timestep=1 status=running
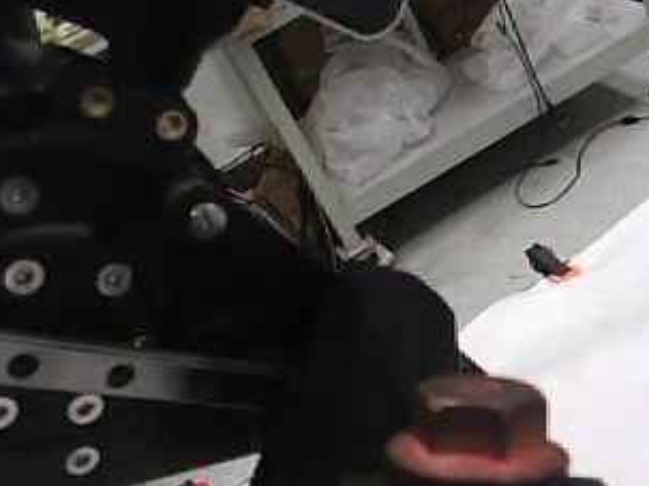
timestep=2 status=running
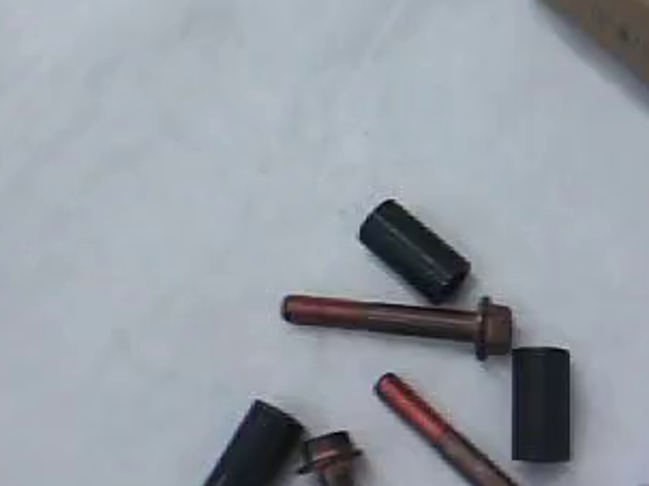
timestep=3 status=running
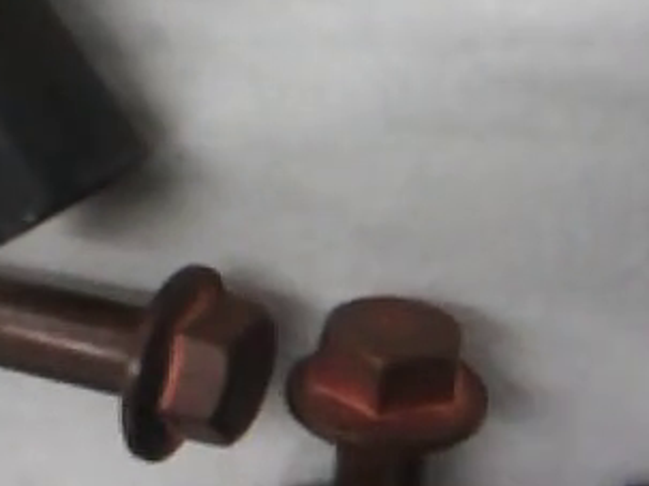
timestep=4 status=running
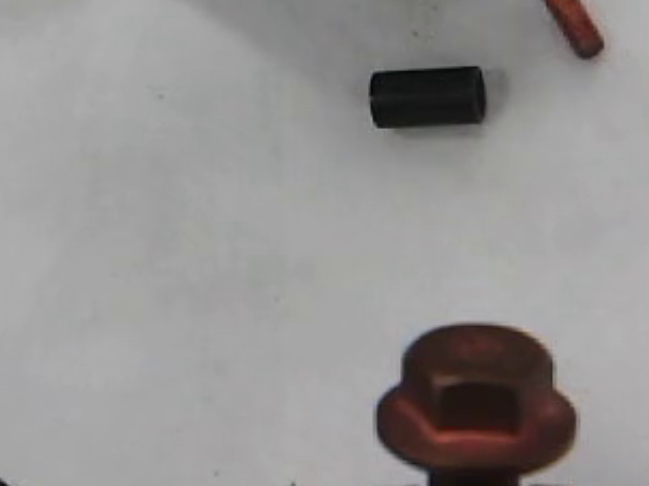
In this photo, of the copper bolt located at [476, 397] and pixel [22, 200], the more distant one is pixel [22, 200].
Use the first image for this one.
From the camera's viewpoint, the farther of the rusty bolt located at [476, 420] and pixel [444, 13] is pixel [444, 13].
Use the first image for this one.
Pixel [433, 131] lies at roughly two hundred fifty-eight centimetres from the camera.
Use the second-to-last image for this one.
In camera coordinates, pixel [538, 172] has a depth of eleven centimetres.
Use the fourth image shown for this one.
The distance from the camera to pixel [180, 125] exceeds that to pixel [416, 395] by twenty-seven centimetres.
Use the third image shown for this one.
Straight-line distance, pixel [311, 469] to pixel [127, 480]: two centimetres.
